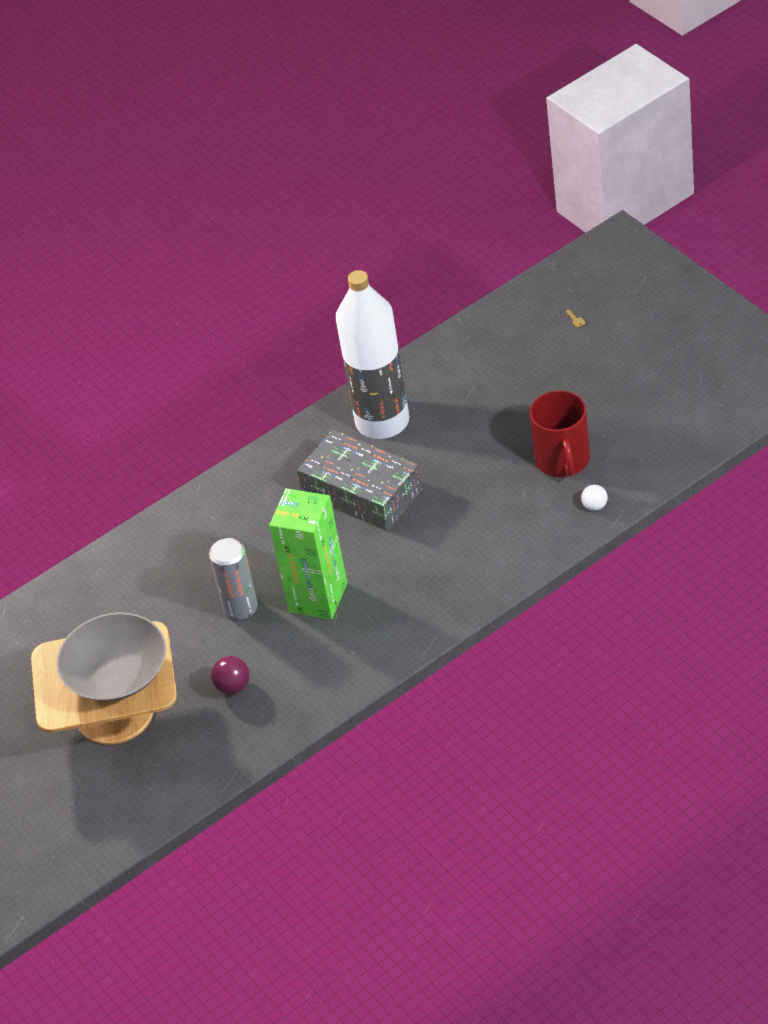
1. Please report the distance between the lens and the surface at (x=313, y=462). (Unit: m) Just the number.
4.05
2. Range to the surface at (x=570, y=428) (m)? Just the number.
3.98
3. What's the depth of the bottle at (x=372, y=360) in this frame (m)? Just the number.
4.02
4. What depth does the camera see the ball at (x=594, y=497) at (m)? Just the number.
3.97
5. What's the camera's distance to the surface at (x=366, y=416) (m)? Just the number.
4.12
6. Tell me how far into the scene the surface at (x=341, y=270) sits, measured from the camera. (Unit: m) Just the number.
5.65
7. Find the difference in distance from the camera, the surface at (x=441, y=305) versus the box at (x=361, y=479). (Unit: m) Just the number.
1.52
